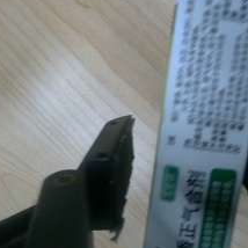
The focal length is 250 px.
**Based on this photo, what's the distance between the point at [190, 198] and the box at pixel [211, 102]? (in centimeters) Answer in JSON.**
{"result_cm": 3.6}

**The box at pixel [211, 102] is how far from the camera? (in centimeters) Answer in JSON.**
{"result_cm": 8.5}

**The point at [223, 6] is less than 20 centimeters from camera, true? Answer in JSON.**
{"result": true}

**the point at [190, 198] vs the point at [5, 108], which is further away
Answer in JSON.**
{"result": "point at [5, 108]"}

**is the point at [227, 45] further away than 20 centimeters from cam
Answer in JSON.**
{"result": false}

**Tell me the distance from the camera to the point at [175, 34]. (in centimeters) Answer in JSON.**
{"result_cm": 8.4}

